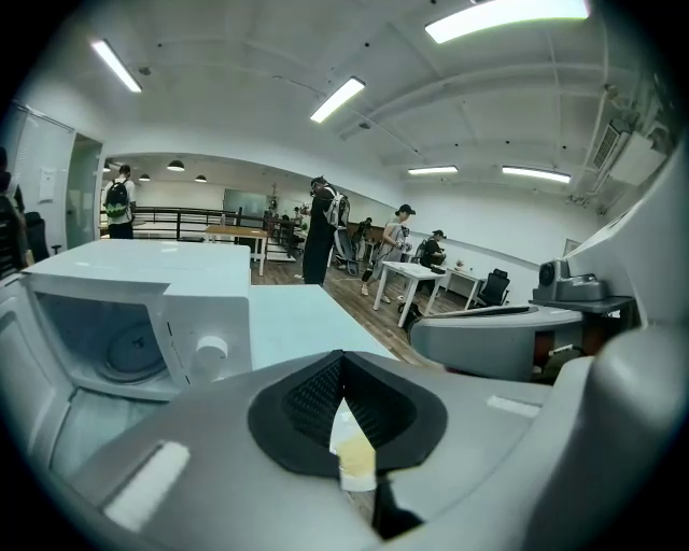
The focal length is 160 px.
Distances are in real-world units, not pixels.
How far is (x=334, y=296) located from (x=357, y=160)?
3.679m

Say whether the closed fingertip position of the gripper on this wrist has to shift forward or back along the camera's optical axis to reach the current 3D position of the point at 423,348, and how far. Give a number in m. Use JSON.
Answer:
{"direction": "back", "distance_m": 0.027}

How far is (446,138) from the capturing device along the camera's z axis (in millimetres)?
2364

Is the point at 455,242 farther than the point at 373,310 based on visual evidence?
Yes

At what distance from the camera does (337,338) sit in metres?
0.506

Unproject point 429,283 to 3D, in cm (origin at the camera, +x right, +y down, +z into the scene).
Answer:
(199.8, 27.3, 350.3)

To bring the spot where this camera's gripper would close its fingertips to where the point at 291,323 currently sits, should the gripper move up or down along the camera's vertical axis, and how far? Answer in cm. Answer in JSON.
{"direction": "down", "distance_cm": 12.7}

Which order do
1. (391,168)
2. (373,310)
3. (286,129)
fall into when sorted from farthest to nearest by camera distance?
(391,168)
(286,129)
(373,310)

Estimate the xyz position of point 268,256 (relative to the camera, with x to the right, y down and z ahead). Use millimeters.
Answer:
(-1777, -364, 3683)

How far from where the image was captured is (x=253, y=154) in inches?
102.94

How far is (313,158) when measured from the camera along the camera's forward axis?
3299 millimetres

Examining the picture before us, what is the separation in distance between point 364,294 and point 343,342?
2.403 m

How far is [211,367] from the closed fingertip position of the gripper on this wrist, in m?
0.193

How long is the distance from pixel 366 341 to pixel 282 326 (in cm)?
28.6

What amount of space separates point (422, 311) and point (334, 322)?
248.7cm

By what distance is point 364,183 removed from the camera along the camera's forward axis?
421.8 centimetres

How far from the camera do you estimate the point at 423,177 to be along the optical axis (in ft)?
13.823

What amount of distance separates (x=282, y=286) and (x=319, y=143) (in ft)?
12.854

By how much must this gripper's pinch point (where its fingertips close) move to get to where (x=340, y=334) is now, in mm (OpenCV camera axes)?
(-15, 160, 422)

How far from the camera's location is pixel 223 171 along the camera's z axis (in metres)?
3.889

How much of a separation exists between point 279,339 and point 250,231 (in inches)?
106.59

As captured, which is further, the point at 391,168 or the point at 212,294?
the point at 391,168

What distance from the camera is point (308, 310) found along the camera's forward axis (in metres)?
0.644

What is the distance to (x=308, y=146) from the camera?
3124 millimetres

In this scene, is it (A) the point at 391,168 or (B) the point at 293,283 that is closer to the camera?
(B) the point at 293,283

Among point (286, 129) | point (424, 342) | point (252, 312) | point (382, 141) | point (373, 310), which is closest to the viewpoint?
point (424, 342)

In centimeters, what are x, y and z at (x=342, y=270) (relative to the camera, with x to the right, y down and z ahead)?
(0.1, -3.0, 406.4)
